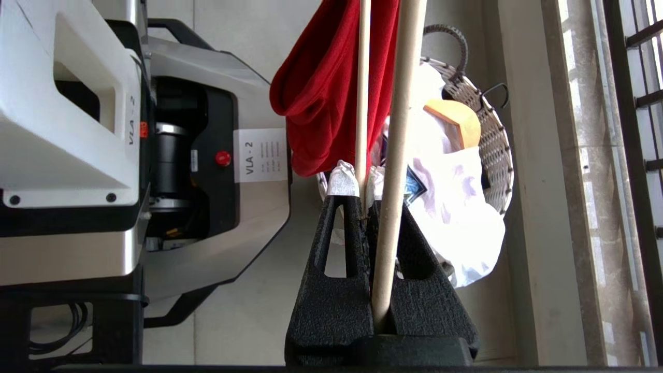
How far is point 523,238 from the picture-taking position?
2.958 feet

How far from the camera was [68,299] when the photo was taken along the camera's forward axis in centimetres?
37.3

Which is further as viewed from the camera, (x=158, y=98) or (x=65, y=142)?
(x=158, y=98)

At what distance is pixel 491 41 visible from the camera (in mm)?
1013

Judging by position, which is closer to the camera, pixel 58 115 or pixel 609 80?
pixel 58 115

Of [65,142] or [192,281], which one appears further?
[192,281]

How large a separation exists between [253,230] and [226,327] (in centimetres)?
34.1

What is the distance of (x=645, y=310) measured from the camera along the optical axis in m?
0.675

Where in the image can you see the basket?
[492,140]

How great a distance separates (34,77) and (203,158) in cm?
41.7

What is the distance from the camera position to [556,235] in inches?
30.88

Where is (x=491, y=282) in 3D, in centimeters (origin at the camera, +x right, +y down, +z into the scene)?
(44.1, 26.6, 94.6)

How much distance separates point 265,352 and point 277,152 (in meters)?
0.507

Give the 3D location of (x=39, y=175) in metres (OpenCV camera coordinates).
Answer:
(-0.282, -0.012, 0.318)

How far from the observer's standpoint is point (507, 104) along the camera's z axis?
3.126 feet

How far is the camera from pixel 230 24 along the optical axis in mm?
923

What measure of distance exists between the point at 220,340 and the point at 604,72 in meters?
1.074

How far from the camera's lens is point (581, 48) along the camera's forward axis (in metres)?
0.750
